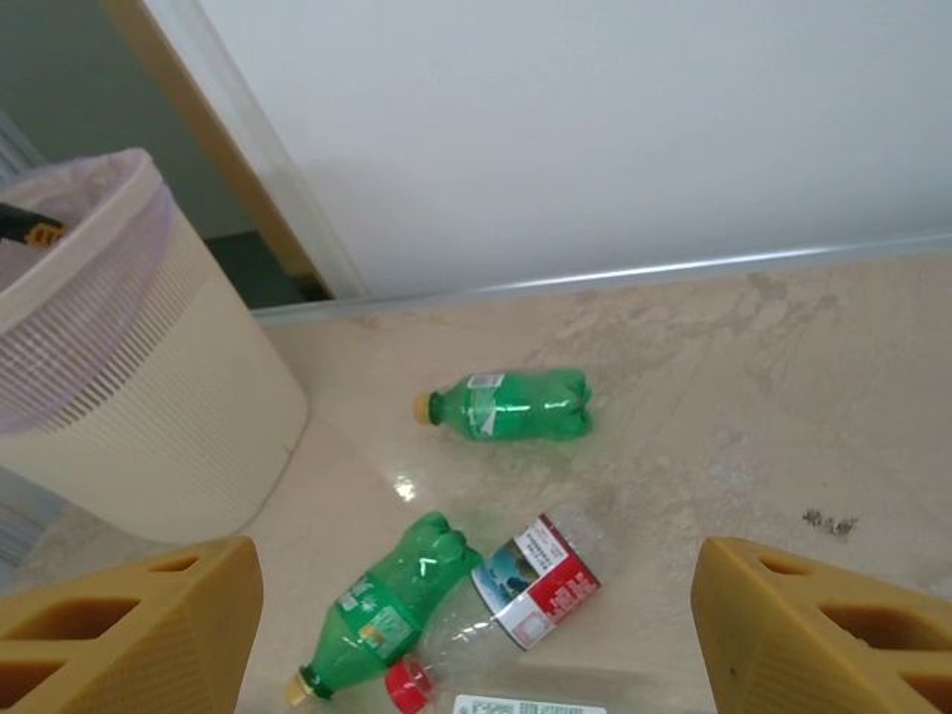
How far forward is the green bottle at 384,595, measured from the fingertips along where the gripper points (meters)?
0.22 meters.
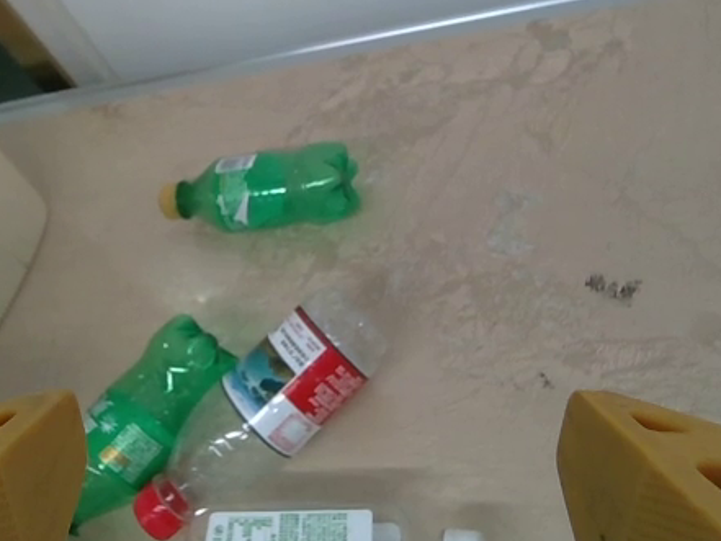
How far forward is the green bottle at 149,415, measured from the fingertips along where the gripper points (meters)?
0.22 meters.
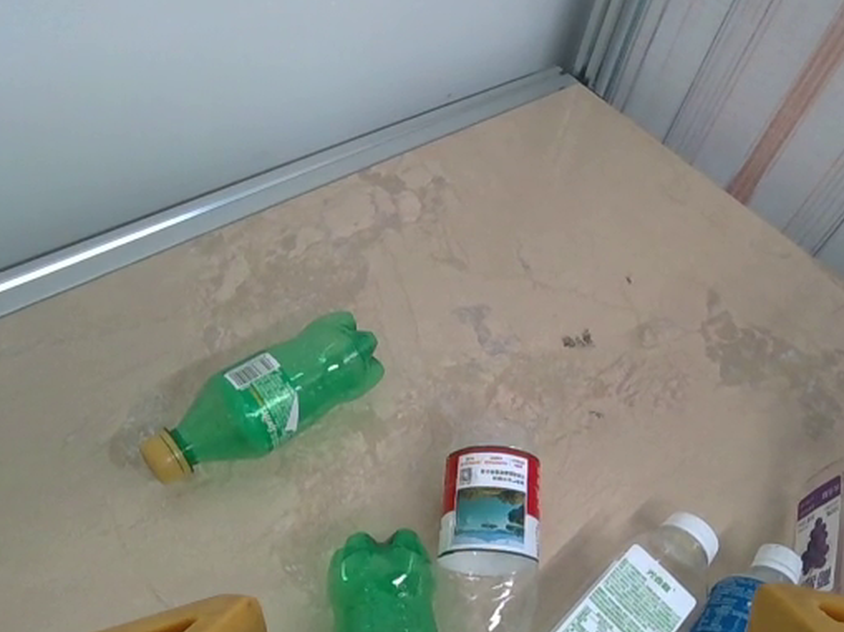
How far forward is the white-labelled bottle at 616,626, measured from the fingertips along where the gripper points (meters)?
0.21 meters.
